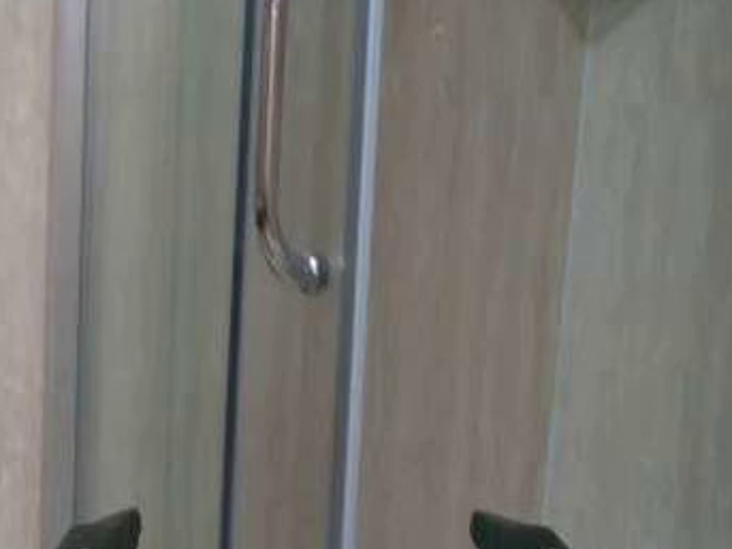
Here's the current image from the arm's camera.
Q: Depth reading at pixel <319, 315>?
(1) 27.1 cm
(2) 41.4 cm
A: 2
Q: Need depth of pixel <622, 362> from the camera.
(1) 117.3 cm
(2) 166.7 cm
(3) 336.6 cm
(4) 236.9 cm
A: 1
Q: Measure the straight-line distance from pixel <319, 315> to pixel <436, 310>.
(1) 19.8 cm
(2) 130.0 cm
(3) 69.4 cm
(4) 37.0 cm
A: 3
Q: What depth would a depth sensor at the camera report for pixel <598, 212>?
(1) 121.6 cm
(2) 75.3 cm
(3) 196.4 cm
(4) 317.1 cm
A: 1
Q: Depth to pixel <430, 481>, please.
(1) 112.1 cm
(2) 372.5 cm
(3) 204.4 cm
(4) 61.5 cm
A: 1
